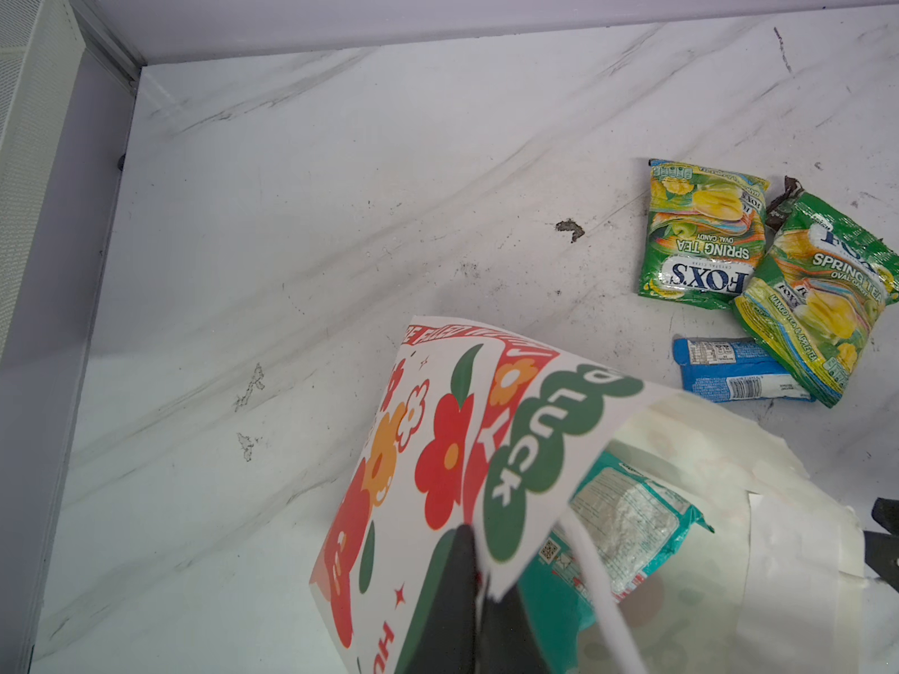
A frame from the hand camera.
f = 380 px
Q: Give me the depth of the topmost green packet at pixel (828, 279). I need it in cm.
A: approximately 36 cm
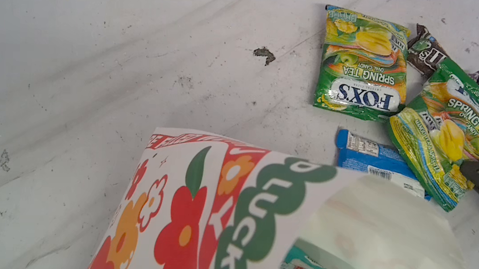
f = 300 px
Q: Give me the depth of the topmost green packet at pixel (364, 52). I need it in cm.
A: approximately 41 cm
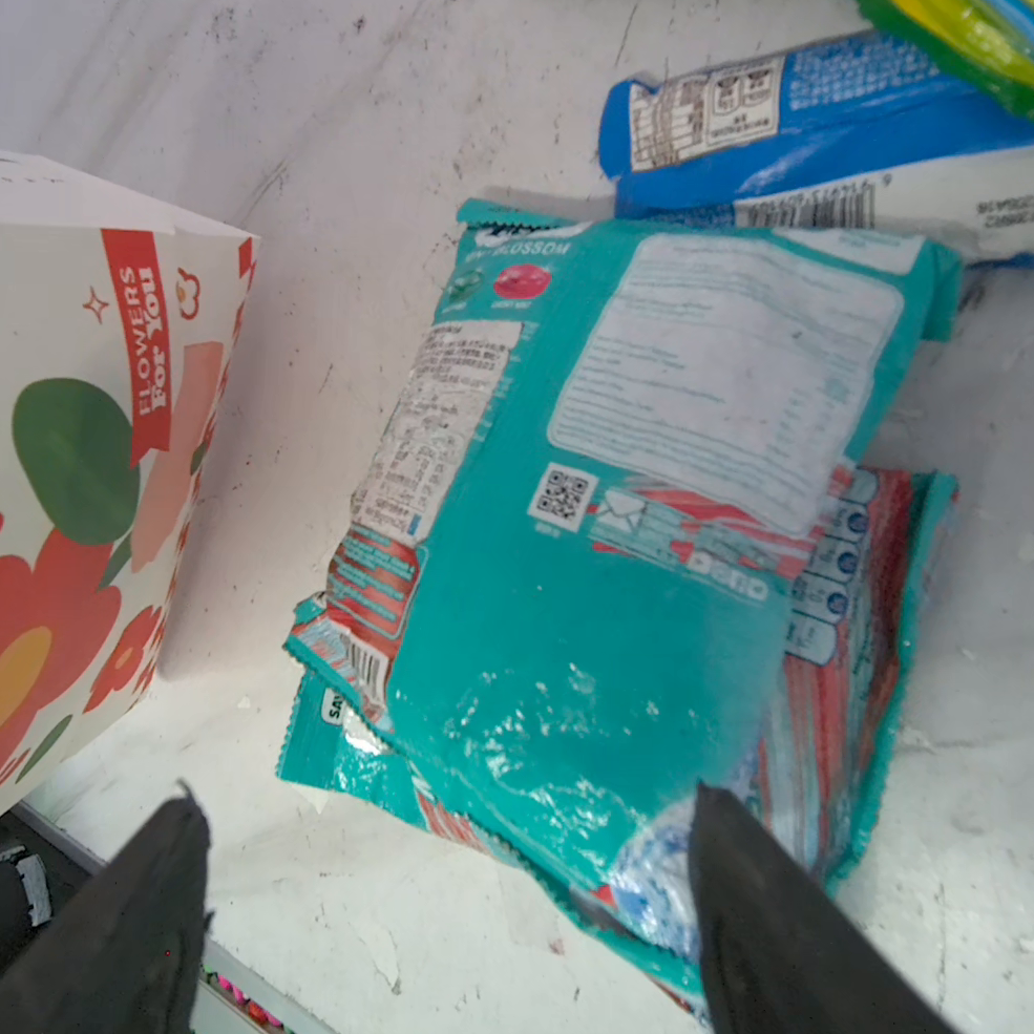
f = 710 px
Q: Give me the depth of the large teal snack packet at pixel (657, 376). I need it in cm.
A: approximately 15 cm
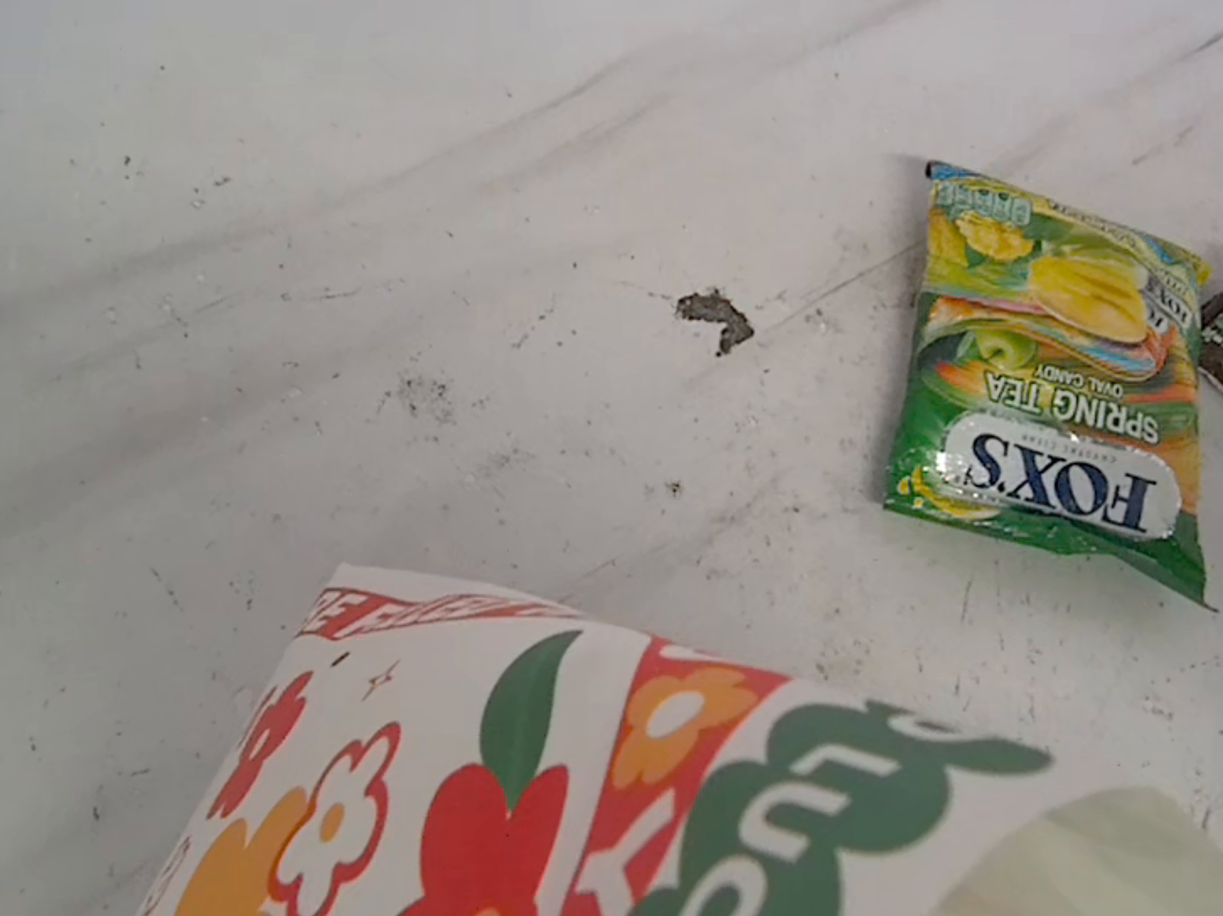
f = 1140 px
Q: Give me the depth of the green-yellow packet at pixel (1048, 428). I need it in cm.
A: approximately 44 cm
